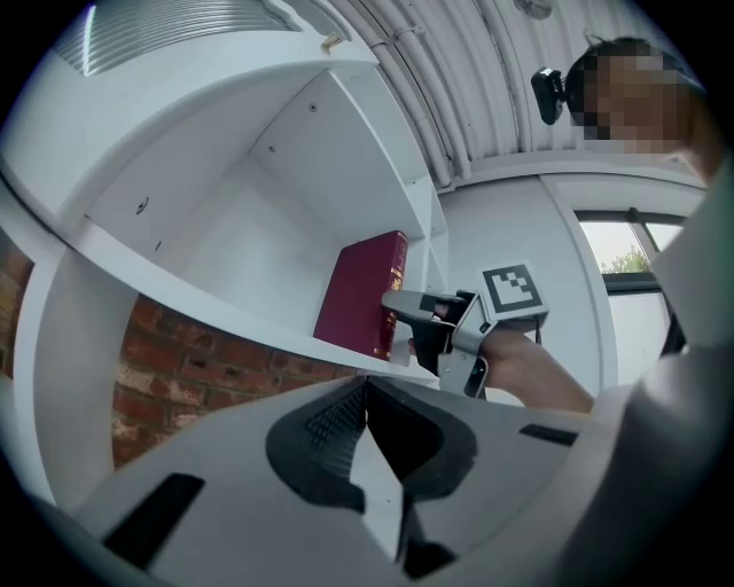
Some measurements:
Q: Locate a book with one point.
A: (361, 297)
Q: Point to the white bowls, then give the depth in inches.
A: Can't see any white bowls
